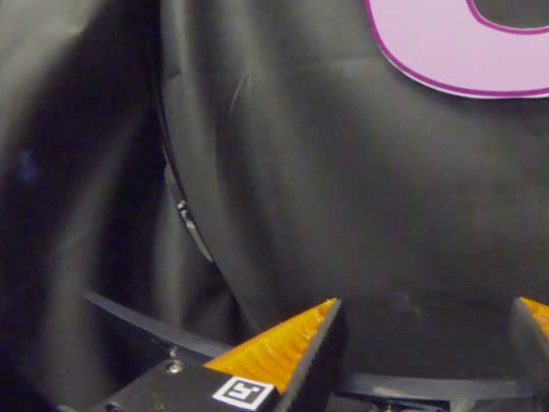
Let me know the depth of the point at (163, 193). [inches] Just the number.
17.9
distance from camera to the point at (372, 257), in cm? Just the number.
37.7
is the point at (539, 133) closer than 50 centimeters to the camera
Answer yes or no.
Yes
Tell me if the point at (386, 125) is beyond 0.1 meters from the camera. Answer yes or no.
Yes
